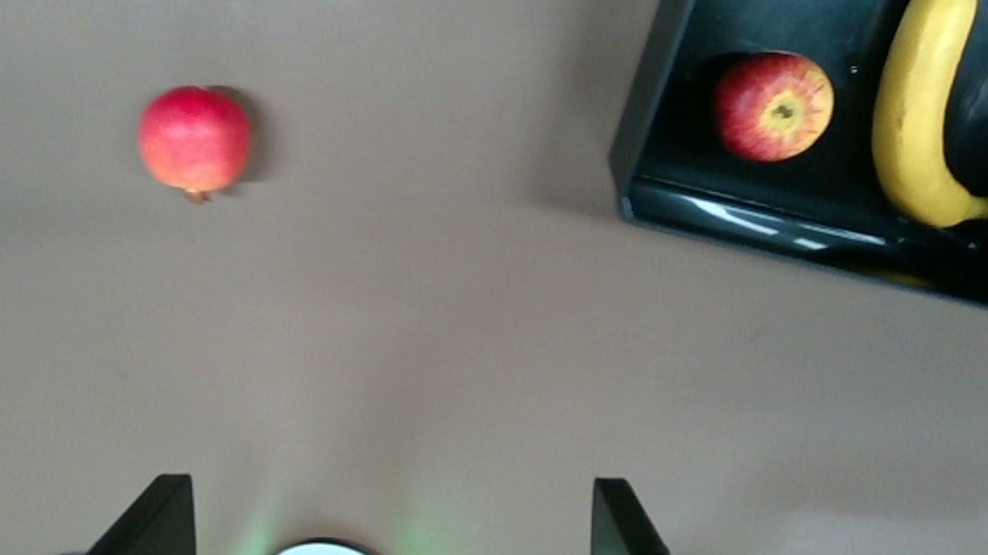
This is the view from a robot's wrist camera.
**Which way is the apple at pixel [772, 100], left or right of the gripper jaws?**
Right, as far as I can tell.

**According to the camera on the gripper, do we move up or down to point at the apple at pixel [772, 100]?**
Direction: up.

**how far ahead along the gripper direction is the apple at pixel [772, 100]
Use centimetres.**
Still 28.4 cm.

